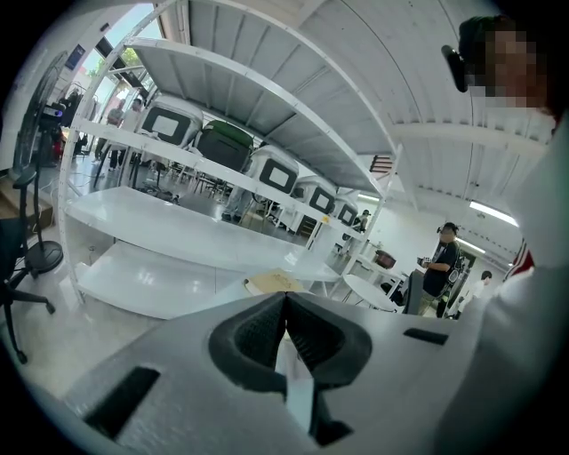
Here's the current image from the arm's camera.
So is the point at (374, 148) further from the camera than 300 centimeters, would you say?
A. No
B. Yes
A
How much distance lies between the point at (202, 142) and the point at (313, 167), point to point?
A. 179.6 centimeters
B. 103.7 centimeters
B
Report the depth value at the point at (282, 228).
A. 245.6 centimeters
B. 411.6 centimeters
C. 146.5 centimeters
B
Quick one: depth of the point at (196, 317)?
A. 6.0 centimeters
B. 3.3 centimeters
A
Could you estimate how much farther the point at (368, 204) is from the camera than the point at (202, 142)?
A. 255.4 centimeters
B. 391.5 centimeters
B
